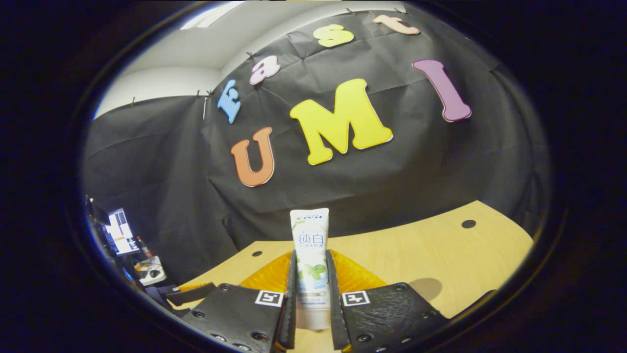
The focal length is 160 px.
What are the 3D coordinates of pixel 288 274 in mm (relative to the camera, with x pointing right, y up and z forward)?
(-18, -73, 88)

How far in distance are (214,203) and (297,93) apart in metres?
0.915

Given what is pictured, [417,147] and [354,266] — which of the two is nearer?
[354,266]

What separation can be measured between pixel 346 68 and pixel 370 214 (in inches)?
27.29

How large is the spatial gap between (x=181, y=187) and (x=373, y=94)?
1.108m

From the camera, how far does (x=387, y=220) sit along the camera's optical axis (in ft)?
1.813

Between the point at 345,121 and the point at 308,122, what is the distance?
15.5 cm

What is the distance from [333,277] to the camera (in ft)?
0.270

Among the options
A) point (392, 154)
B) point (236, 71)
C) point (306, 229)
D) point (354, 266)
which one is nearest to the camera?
point (354, 266)

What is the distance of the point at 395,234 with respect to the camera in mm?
467

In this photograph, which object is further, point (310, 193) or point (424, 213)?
point (310, 193)

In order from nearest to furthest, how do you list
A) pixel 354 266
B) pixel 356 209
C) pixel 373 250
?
pixel 354 266, pixel 373 250, pixel 356 209

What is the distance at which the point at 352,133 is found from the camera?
554 mm

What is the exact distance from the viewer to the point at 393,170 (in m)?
0.505

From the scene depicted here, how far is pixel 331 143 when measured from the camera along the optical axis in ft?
1.953

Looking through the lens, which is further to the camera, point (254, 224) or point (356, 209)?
point (254, 224)

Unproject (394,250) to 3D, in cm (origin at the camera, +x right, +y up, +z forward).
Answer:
(22.9, -23.4, 37.5)

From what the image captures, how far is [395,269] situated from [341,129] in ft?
1.812

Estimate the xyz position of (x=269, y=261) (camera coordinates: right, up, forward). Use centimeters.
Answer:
(-18.1, -36.4, 52.9)

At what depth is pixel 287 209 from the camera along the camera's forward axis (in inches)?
27.78

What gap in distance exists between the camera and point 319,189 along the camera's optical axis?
637mm

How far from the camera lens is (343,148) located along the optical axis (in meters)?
0.578

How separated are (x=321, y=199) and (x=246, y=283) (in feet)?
1.867
